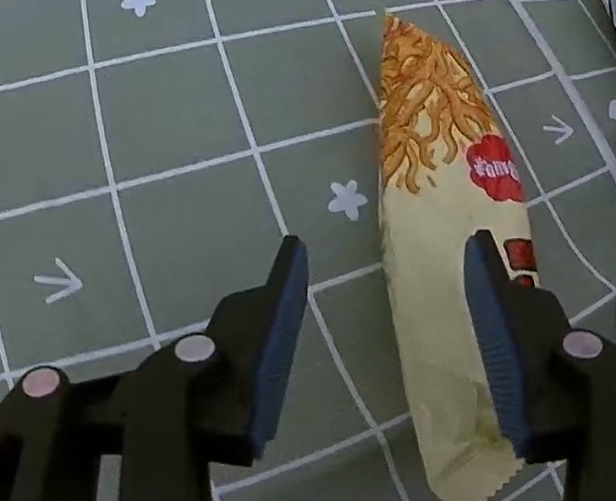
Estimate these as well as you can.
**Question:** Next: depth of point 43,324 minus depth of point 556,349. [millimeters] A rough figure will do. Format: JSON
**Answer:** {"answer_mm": 68}

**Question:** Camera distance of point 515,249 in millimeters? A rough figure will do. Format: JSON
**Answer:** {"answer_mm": 144}

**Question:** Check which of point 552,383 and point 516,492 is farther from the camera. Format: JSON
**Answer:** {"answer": "point 516,492"}

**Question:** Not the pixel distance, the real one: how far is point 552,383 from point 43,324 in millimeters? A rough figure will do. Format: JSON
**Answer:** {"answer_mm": 139}

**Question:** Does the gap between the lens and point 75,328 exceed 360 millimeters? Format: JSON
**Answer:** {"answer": false}

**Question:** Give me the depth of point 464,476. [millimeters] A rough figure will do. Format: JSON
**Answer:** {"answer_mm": 125}

